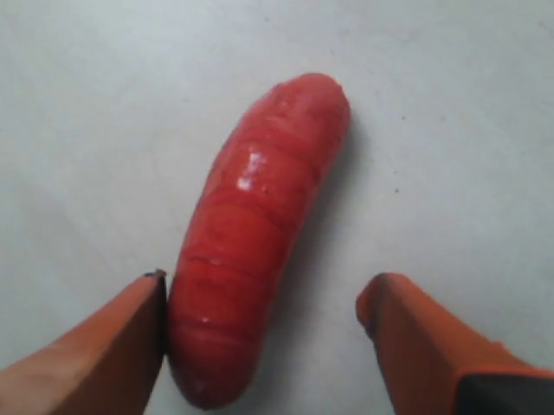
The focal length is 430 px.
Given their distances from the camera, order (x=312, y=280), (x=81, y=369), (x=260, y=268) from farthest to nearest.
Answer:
1. (x=312, y=280)
2. (x=260, y=268)
3. (x=81, y=369)

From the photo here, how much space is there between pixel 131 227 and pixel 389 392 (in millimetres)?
90

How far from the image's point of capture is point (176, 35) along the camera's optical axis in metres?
0.13

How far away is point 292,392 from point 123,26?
0.413ft

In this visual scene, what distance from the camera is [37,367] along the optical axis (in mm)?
71

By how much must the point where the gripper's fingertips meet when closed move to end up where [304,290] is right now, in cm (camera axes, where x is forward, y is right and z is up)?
(1.3, 0.9, 0.1)

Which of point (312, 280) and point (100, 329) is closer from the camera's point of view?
point (100, 329)

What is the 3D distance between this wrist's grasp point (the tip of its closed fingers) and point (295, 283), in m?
0.01

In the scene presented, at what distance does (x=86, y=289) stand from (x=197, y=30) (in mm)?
90

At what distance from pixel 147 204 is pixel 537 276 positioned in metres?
0.12

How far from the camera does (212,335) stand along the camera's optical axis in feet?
0.32

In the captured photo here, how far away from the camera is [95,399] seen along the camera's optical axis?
0.07m

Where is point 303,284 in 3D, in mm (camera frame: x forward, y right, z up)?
(133, 9, -29)

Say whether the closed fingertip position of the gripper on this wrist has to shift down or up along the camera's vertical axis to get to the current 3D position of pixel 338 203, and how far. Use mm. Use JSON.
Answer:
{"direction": "up", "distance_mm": 28}

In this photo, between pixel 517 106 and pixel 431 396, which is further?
pixel 517 106

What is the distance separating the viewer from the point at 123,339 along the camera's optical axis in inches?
3.37

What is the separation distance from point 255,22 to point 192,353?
0.09 metres

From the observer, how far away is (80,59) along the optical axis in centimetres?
13.5

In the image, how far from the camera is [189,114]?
133mm

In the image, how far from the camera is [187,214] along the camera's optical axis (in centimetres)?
13.5

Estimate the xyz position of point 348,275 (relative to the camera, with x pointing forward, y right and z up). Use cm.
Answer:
(13.1, 2.2, -2.6)

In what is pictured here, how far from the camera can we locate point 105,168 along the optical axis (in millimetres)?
137

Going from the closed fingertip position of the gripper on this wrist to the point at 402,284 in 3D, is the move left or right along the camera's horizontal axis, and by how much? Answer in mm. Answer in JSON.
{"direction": "right", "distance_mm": 32}

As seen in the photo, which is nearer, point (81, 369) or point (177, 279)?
point (81, 369)

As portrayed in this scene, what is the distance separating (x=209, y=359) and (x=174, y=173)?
0.197ft

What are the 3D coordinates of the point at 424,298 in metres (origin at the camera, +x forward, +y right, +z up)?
(0.100, 0.035, -0.025)

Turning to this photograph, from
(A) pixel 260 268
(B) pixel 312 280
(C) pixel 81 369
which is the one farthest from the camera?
(B) pixel 312 280
